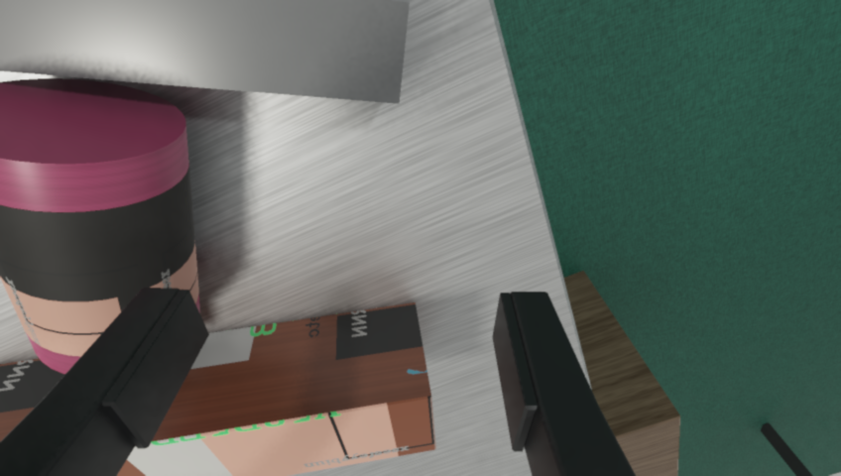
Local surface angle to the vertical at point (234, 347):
0°
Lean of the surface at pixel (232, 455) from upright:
90°
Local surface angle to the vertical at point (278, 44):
90°
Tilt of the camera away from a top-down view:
39°
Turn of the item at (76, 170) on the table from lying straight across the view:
75°
